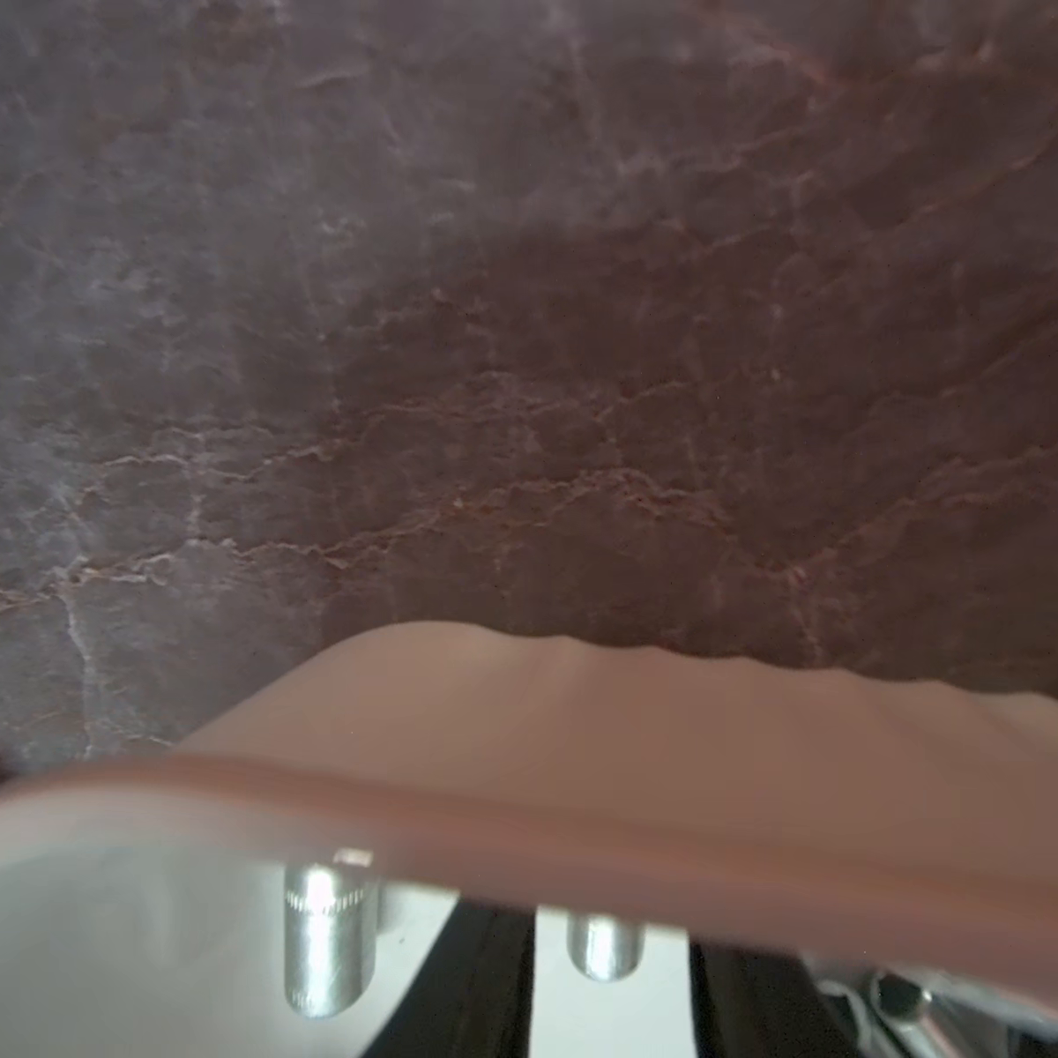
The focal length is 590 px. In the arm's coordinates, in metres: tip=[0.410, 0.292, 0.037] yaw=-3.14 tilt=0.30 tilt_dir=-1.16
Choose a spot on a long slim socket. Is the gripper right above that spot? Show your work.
Long slim socket: pixel (327, 894)
Spot straight below the gripper: (619, 773)
Gap right in the picture ≈ -0.052 m
Gap up in the picture ≈ -0.017 m
Picture right, in the arm's axes = (cos(yaw), sin(yaw)) = (cos(-3.14), sin(-3.14)) = (-1.000, -0.002)
Picture up, in the arm's axes = (-sin(yaw), cos(yaw)) = (0.002, -1.000)
Move = gap right * picture right + gap up * picture up = -0.052 * (-1.000, -0.002) + (-0.017) * (0.002, -1.000) = (0.052, 0.017) m
Goal = tip + move = (0.410, 0.292) + (0.052, 0.017) = (0.462, 0.309) m
Distance to move = sqrt(0.052^2 + 0.017^2) = 0.055 m
Lined up (within 0.02 m)? 0.055 >= 0.02, so no
